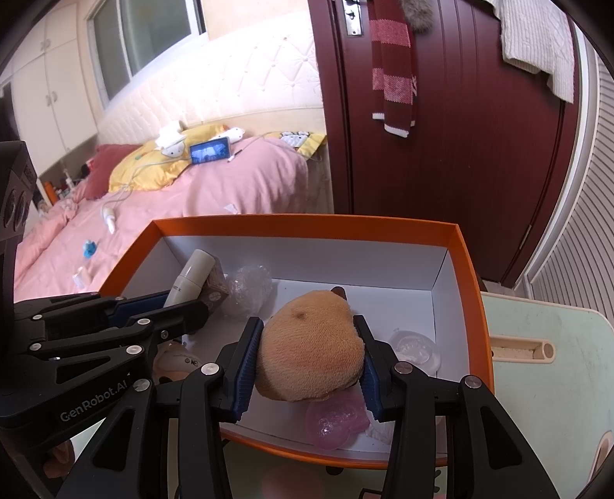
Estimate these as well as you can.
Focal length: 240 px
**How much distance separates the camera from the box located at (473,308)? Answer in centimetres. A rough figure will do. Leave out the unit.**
9

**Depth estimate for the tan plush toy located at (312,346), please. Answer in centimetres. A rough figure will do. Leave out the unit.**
9

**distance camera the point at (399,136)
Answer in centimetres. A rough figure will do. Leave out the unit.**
62

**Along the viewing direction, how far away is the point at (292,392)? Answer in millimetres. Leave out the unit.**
81

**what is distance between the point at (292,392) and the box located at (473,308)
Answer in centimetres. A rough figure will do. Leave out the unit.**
9

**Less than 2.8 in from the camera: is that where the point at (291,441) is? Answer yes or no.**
No

